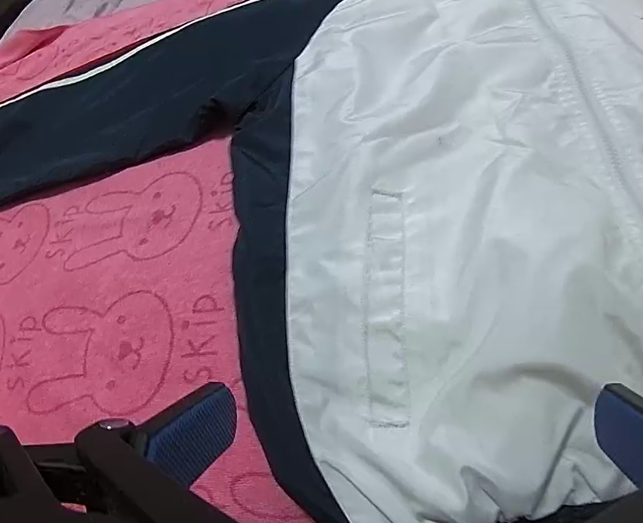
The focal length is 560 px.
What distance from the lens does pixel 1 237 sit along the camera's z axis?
399mm

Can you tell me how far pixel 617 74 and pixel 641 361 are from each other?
0.211 m

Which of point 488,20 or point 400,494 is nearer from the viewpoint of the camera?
point 400,494

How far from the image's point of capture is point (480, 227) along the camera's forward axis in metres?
0.272

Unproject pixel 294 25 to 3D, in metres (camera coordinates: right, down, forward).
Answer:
(-0.028, -0.198, 0.449)

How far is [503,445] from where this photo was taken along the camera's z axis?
0.213 m

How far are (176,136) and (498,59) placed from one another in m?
0.237

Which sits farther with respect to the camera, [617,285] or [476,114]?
[476,114]

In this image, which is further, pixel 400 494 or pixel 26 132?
pixel 26 132

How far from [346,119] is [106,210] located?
0.182m

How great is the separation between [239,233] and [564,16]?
30.2cm

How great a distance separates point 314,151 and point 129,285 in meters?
0.140

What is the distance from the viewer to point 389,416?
9.37 inches

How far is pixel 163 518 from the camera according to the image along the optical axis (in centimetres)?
7.1

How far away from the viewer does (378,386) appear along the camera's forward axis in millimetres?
245

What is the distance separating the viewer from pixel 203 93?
1.351ft

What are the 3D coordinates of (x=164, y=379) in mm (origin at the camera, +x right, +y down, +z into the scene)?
(-84, 61, 284)

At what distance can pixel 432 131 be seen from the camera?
12.97 inches

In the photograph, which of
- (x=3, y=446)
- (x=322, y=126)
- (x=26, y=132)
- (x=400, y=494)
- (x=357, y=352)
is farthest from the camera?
(x=26, y=132)

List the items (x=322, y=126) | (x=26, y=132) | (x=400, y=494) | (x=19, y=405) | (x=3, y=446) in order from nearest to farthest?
(x=3, y=446)
(x=400, y=494)
(x=19, y=405)
(x=322, y=126)
(x=26, y=132)

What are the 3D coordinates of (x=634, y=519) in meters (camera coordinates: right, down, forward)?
(0.040, 0.035, 0.061)

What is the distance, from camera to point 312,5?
0.463 meters

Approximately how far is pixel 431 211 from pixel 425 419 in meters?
0.112
